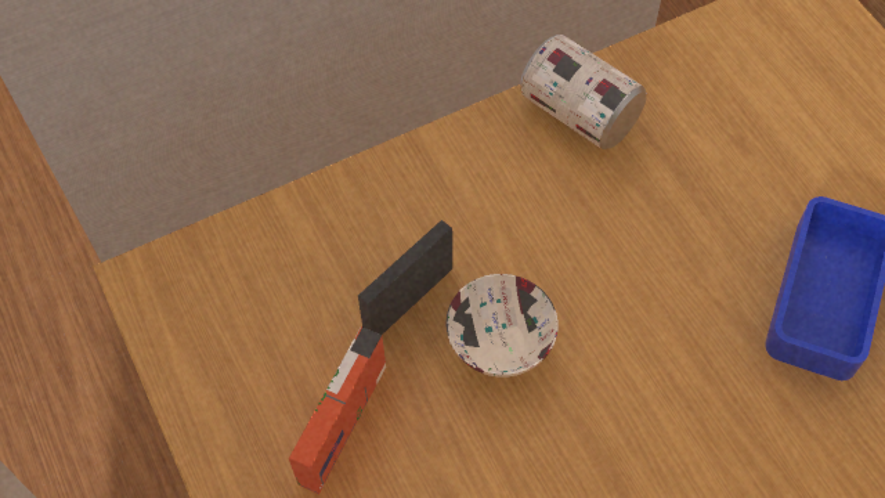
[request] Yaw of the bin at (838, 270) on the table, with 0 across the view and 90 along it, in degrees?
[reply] 69
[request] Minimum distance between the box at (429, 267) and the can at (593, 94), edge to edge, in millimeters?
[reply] 189
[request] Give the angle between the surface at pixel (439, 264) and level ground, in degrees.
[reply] 90
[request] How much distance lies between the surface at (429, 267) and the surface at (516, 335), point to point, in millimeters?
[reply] 103
